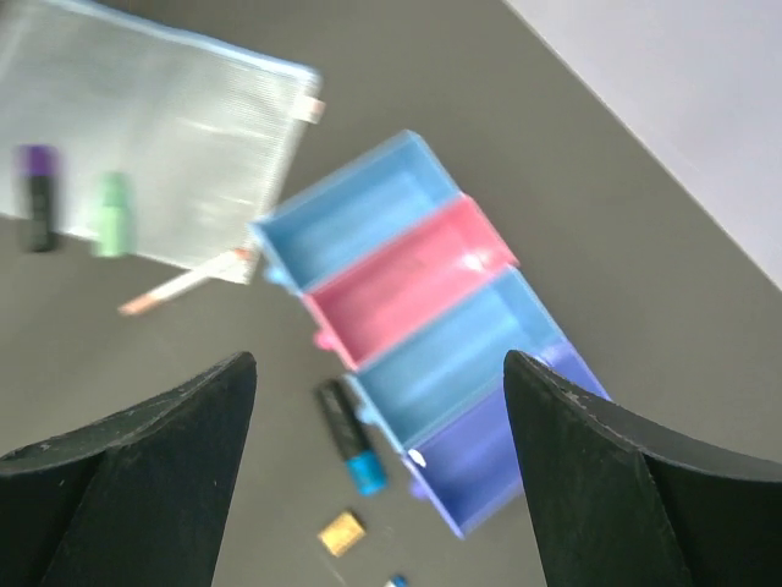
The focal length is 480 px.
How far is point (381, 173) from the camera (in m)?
0.468
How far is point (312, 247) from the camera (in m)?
0.474
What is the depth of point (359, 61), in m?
0.515
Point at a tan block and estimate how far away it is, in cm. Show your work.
Position in the image: (341, 533)
Edges: (325, 548), (358, 519)
Span in pixels = √((358 - 325)² + (548 - 519)²) = 44 px
True span ≈ 3.8 cm
Depth = focal length · true span / span in pixels = 480 · 3.8 / 44 = 41.5 cm
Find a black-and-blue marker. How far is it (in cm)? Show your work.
Position in the image: (348, 434)
Edges: (324, 384), (376, 492)
Span in pixels = √((376 - 324)² + (492 - 384)²) = 120 px
True span ≈ 10.8 cm
Depth = focal length · true span / span in pixels = 480 · 10.8 / 120 = 43.2 cm
